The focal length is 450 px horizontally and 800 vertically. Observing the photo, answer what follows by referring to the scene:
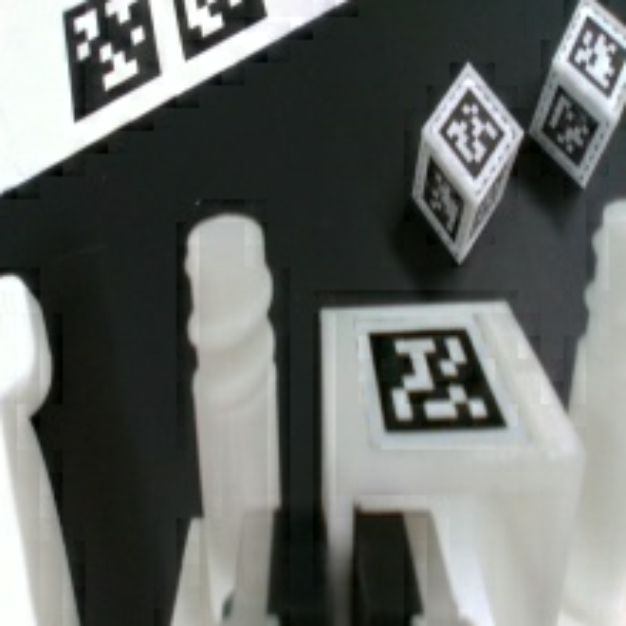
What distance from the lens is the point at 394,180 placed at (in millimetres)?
223

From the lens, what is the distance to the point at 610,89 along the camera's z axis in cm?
19.4

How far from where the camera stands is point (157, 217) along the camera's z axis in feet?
0.741

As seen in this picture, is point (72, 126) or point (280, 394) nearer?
point (280, 394)

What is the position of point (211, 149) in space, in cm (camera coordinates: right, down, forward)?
(-5.2, -4.8, 23.4)

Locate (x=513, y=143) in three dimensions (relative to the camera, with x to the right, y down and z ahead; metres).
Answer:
(0.085, -0.040, 0.190)

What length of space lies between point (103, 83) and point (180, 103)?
4.5 centimetres

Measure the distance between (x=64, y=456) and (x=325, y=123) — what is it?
151 millimetres

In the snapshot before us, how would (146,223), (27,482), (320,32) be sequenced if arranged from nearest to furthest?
(27,482) < (146,223) < (320,32)

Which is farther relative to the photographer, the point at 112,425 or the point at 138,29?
the point at 138,29

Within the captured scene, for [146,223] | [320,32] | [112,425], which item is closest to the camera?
[112,425]

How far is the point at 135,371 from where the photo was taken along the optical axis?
0.207 meters

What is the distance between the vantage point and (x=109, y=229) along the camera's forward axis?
0.741 feet

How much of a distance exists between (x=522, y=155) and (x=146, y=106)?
0.195 metres

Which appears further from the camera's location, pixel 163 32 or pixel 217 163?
pixel 163 32

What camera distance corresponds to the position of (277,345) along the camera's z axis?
8.15 inches

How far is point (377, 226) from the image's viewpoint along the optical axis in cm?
21.8

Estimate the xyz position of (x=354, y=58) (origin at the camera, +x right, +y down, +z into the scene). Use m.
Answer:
(0.022, -0.078, 0.243)

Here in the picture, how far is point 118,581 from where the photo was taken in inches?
7.32

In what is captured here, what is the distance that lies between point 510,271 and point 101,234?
0.198 metres

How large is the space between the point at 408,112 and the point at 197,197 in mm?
111

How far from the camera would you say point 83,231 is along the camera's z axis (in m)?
0.226

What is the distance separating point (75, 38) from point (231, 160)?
0.106 metres
